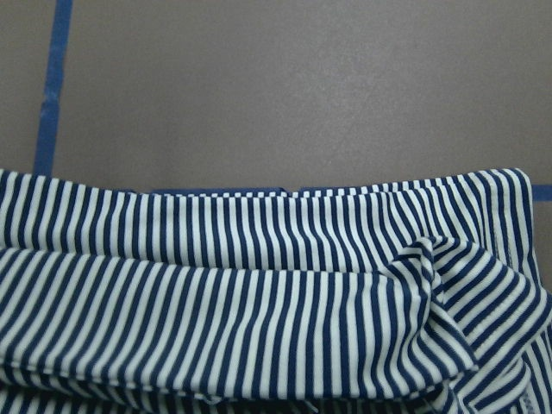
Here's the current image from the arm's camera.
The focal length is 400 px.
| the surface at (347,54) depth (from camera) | 0.245 meters |
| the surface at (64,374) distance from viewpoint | 0.166 meters |
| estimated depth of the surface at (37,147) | 0.213 meters |
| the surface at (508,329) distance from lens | 0.180 meters |
